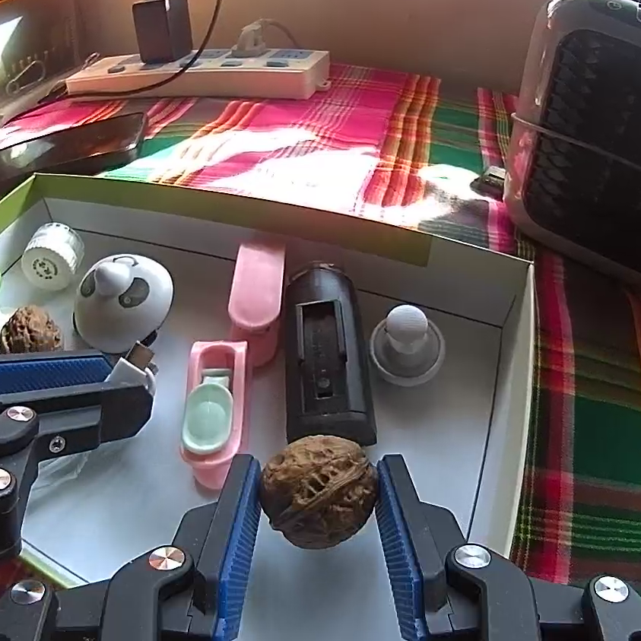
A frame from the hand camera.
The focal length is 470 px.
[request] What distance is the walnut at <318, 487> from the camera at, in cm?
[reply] 11 cm
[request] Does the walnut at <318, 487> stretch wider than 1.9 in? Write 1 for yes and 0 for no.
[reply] 0
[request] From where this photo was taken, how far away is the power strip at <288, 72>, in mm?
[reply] 322 mm
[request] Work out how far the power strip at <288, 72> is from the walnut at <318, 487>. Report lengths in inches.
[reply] 13 in
